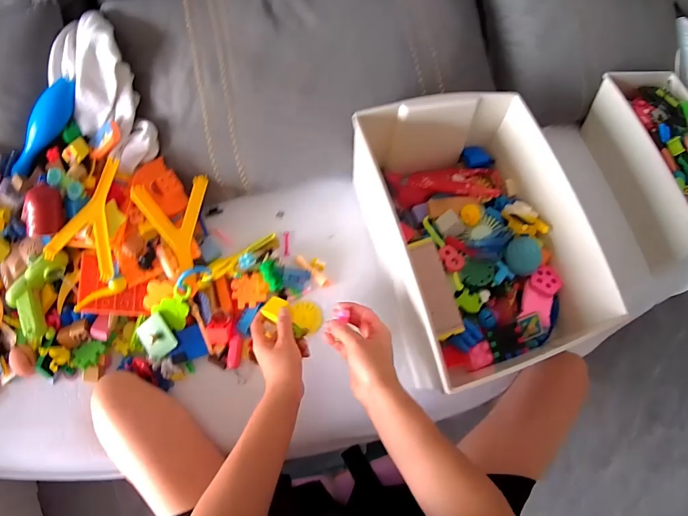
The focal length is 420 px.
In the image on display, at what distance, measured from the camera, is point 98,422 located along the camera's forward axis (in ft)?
1.621

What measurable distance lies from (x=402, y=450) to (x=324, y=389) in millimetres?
201

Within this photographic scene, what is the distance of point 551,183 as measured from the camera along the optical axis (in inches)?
23.42

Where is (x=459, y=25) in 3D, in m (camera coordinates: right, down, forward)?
(0.228, -0.429, 0.676)

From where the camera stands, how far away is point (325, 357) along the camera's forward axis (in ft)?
1.928

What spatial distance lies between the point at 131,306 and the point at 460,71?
0.700 m

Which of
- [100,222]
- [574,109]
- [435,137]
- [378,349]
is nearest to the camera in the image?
[378,349]

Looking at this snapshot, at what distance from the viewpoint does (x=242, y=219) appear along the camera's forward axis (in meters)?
0.712

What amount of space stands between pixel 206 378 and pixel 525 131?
0.644m

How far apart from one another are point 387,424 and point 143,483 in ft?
1.113

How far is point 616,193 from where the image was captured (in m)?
0.770

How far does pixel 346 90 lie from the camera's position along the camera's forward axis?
0.636 m

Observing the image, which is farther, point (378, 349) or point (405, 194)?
point (405, 194)

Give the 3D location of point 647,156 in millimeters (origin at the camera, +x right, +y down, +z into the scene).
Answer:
(591, -176, 630)

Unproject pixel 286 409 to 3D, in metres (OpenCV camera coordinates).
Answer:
(-0.065, 0.182, 0.473)

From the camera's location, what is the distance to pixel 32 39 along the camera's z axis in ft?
1.642

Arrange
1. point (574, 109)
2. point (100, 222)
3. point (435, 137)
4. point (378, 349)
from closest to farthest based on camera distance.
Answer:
point (378, 349) < point (100, 222) < point (435, 137) < point (574, 109)

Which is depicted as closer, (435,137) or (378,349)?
(378,349)

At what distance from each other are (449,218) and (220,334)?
0.399m

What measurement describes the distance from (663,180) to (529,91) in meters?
0.349

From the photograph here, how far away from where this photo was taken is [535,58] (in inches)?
29.51

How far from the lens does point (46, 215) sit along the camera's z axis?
510 mm
